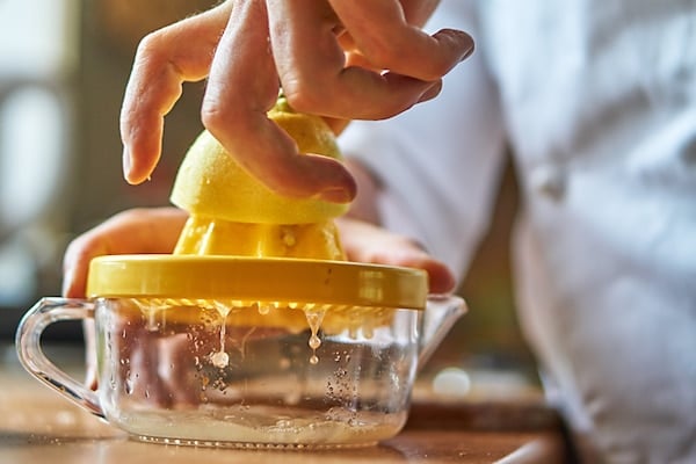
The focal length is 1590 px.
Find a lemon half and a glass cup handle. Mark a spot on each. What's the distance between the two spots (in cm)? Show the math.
Lemon half: at (245, 190), depth ≈ 54.1 cm
Glass cup handle: at (41, 360), depth ≈ 58.4 cm
Offset across the image ≈ 9.9 cm
Depth offset = 58.4 − 54.1 = 4.3 cm
Straight-line distance = √(offset across the image² + depth offset²) = √(9.9² + 4.3²) = 10.8 cm
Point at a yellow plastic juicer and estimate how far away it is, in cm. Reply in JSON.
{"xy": [259, 252], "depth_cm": 55.4}
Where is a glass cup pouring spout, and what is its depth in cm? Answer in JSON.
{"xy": [437, 323], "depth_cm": 65.0}
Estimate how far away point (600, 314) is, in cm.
86.7
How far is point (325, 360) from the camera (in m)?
0.557
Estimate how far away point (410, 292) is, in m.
0.562
